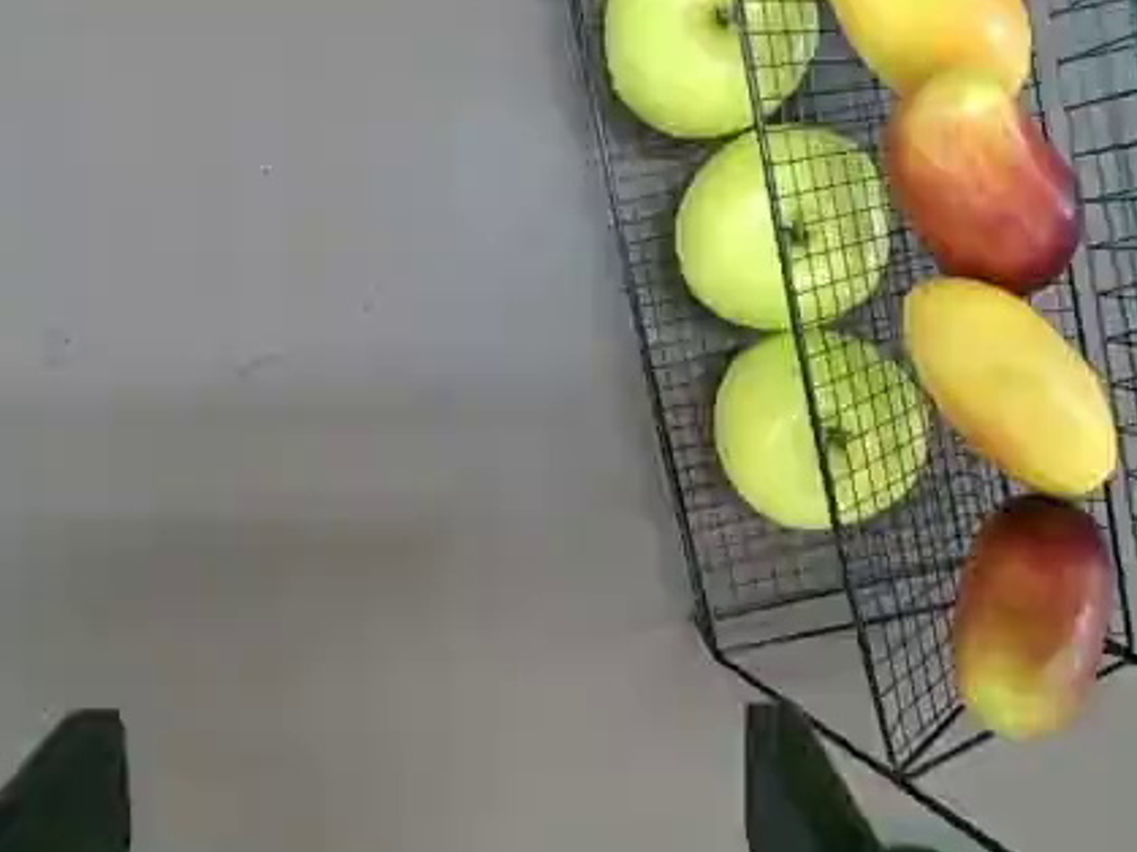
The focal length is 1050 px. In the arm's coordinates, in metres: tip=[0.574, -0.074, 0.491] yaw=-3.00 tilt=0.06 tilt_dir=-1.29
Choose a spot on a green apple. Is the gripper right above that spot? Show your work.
Green apple: pixel (829, 183)
Where the gripper would land: (498, 388)
Offset right in the image ≈ 0.171 m
Offset up in the image ≈ 0.113 m
Image right, in the arm's axes = (cos(yaw), sin(yaw)) = (cos(-3.00), sin(-3.00)) = (-0.990, -0.141)
Image up, in the arm's axes = (-sin(yaw), cos(yaw)) = (0.141, -0.990)
Move = offset right × image right + offset up × image up = 0.171 × (-0.990, -0.141) + 0.113 × (0.141, -0.990) = (-0.153, -0.136) m
Target = tip + move = (0.574, -0.074) + (-0.153, -0.136) = (0.421, -0.210) m
Length of the move = √((-0.153)² + (-0.136)²) = 0.205 m
Lined up (within 0.02 m)? 0.205 ≥ 0.02, so no
